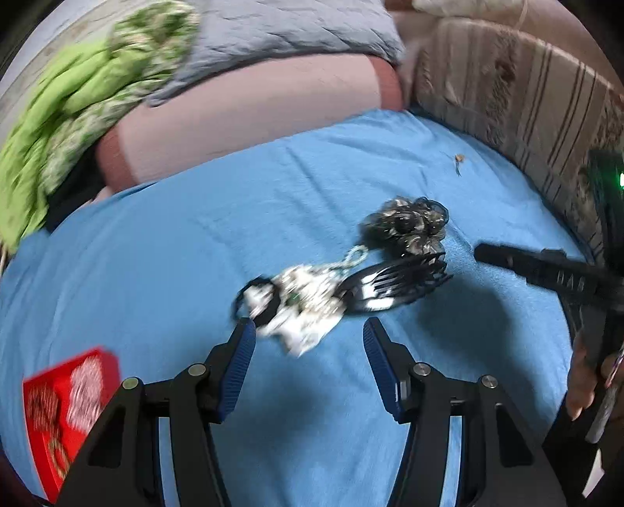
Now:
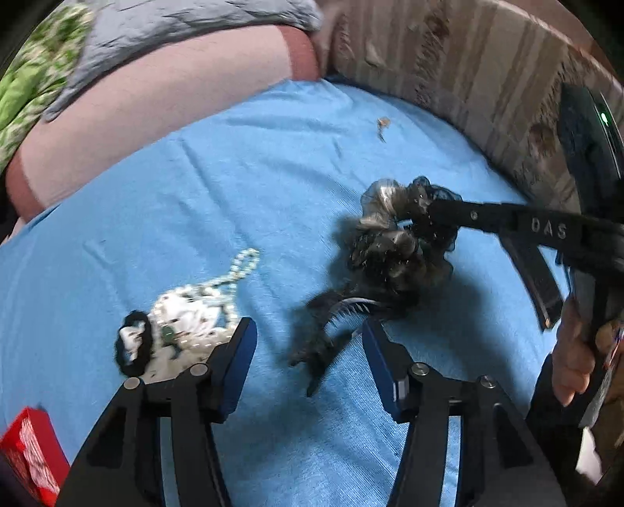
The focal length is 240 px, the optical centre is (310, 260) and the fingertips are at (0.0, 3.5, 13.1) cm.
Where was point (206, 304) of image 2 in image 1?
[328, 280]
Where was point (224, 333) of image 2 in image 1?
[337, 305]
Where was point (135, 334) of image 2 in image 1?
[262, 294]
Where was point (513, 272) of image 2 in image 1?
[551, 295]
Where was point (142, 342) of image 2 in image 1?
[271, 299]
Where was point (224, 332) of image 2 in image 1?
[338, 303]
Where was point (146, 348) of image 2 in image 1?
[275, 305]
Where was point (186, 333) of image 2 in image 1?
[309, 299]
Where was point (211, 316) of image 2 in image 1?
[329, 289]
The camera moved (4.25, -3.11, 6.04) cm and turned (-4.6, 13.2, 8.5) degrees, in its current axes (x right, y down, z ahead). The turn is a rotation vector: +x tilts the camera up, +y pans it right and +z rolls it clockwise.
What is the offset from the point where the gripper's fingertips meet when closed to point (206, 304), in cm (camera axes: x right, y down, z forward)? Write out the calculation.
Match in image 1: (328, 280)
Lens distortion: too large to triangulate
Depth by eye ~ 16.3 cm
Right of the camera ~ -7.6 cm
Down from the camera ~ 3.3 cm
From the fingertips = (right, down, depth) - fingertips = (-7.6, 3.3, 16.3) - (0.0, 3.5, 13.1) = (-7.6, -0.2, 3.2) cm
Between the fingers? no
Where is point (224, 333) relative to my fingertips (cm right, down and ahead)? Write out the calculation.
Match in image 1: (337, 305)
Lens distortion: too large to triangulate
Depth by eye ~ 16.2 cm
Right of the camera ~ -6.3 cm
Down from the camera ~ 5.4 cm
From the fingertips = (right, down, depth) - fingertips = (-6.3, 5.4, 16.2) - (0.0, 3.5, 13.1) = (-6.3, 1.9, 3.1) cm
Between the fingers? no
